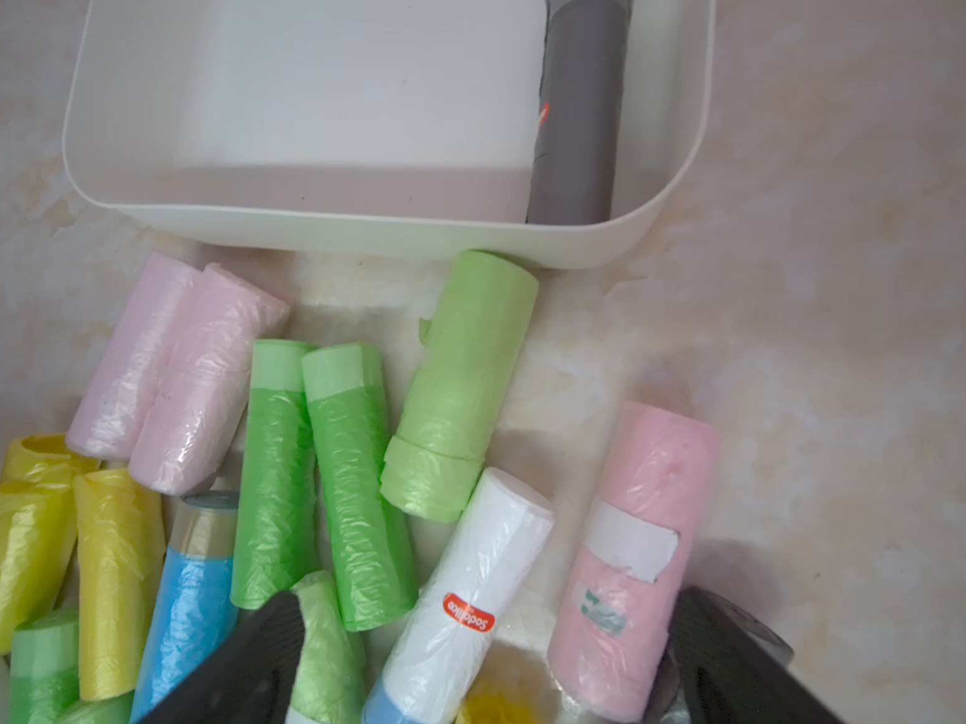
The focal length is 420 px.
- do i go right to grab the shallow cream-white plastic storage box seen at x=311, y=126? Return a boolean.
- false
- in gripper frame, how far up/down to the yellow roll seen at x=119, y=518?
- down: 10.4 cm
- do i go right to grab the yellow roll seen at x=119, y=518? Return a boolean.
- false
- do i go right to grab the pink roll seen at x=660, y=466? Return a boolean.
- true
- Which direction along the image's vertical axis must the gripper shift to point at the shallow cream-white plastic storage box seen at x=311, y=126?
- up
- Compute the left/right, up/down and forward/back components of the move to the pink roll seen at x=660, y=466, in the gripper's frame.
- right: 8.1 cm, down: 3.0 cm and forward: 9.0 cm
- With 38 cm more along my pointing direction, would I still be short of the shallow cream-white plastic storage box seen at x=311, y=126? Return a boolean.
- false
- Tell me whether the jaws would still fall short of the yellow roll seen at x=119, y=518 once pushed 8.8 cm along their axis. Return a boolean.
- true
